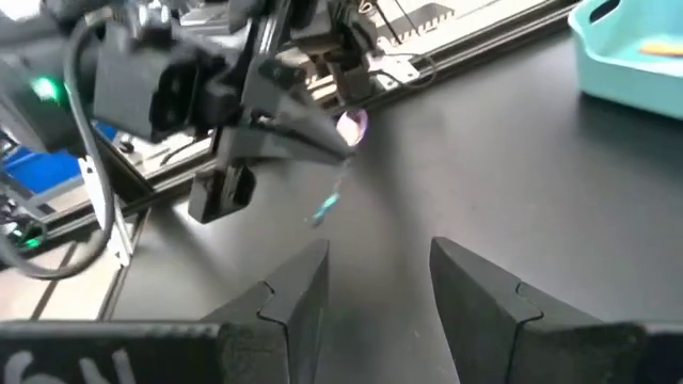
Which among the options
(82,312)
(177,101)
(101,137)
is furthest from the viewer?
(101,137)

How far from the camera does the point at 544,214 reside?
282 mm

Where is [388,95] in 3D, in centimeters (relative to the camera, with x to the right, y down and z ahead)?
(5.9, -13.9, 49.0)

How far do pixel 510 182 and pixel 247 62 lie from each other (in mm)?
247

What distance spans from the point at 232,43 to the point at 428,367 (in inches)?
9.68

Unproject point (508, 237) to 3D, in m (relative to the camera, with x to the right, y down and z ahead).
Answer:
(0.131, 0.035, 0.280)

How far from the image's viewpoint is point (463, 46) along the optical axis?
0.507m

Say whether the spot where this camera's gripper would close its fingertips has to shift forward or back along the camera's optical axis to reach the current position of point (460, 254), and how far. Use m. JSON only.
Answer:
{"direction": "back", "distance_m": 0.018}

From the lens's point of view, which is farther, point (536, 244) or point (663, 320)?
point (536, 244)

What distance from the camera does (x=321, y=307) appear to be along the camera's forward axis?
0.097m

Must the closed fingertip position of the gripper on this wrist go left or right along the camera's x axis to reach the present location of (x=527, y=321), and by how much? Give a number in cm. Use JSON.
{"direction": "right", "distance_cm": 2.1}

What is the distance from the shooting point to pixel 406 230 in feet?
1.053

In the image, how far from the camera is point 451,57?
49.8 centimetres

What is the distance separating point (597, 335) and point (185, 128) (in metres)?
0.213

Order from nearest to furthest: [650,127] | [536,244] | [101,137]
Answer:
[536,244]
[650,127]
[101,137]

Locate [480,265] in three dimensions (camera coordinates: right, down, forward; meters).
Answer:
(0.032, 0.017, 0.084)

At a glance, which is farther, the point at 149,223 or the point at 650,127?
the point at 149,223

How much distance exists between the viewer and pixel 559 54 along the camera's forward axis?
0.434 meters

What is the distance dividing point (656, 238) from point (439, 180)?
17.3 cm

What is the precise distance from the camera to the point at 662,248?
9.20 inches

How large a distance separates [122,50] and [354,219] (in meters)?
0.241

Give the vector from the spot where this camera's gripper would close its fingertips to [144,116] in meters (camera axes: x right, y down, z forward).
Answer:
(-0.116, -0.059, 0.070)

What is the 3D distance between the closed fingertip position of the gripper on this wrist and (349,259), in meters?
0.216

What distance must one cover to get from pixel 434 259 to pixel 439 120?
13.85 inches

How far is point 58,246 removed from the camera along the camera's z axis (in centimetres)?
54.1

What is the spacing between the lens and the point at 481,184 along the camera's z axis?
1.080ft

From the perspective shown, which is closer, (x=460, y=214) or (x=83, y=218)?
(x=460, y=214)
